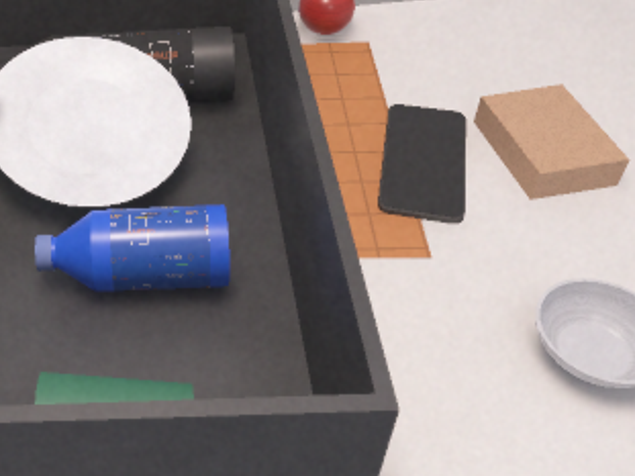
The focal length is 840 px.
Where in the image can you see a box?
(550, 141)

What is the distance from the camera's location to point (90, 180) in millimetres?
735

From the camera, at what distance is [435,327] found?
715 millimetres

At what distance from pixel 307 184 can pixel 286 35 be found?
0.446ft

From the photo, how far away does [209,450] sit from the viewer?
46.9 centimetres

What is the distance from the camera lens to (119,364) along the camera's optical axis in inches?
25.58

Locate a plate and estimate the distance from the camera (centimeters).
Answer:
[86,121], 76.9 centimeters

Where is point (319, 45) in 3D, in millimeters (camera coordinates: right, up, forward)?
(3, 217, 965)

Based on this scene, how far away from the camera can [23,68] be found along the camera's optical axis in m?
0.766

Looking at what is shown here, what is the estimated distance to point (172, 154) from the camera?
2.508 feet

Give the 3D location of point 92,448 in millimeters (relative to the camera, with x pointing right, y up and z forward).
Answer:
(-121, -116, 453)

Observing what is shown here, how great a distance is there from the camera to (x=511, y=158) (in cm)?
84.0

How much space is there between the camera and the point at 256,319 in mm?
695
